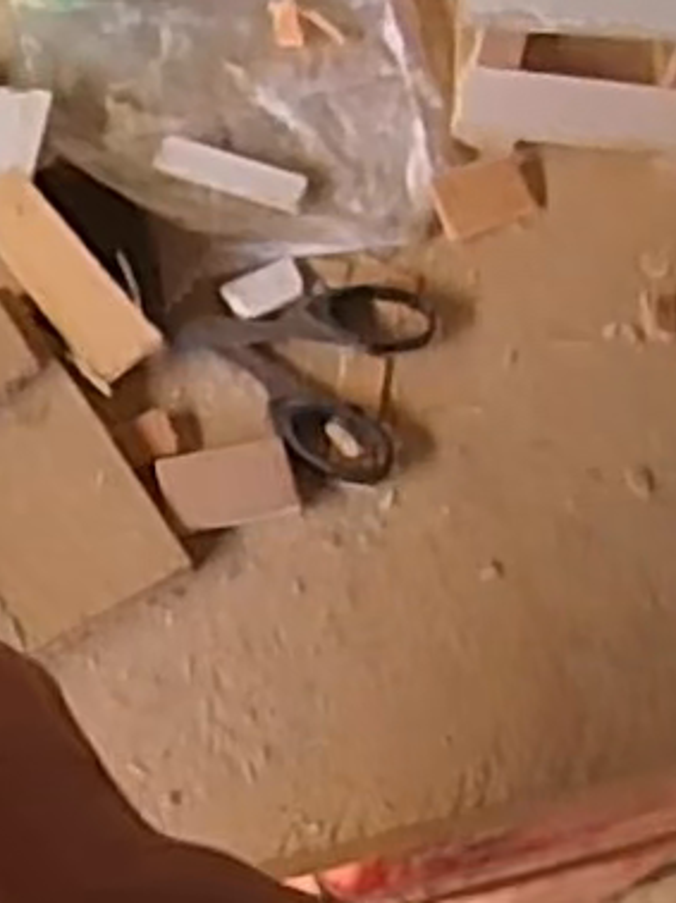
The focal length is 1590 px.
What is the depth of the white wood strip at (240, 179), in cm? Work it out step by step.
Edge pixels: (155, 151), (304, 197)
Real size ≈ 6.3 cm
Size in pixels = √((304 − 155)² + (197 − 151)²) = 156 px
Depth = focal length × real size / size in pixels = 1590 × 6.3 / 156 = 64.2 cm
